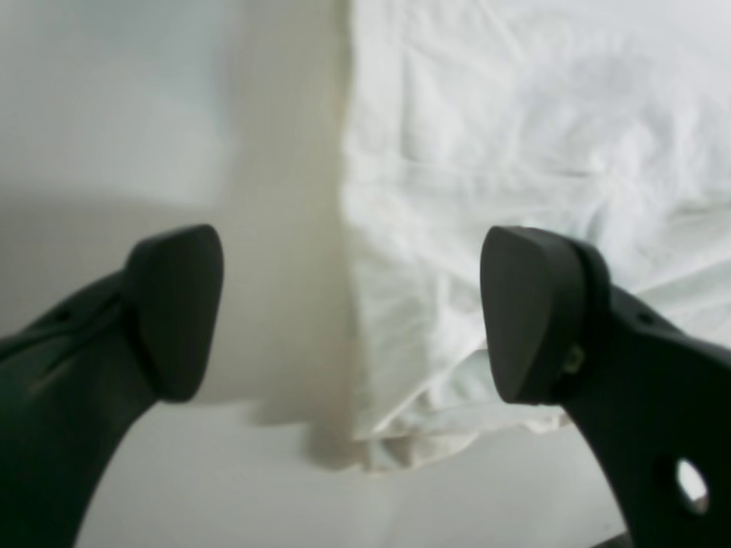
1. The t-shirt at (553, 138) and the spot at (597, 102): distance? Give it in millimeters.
32 millimeters
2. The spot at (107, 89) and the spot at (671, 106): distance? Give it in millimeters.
249 millimeters
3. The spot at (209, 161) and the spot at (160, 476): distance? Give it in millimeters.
106 millimeters
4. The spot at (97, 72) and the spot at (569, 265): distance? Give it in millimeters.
134 millimeters
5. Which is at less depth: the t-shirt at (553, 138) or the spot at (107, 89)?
the spot at (107, 89)
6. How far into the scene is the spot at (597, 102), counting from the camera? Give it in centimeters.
18.9 centimeters
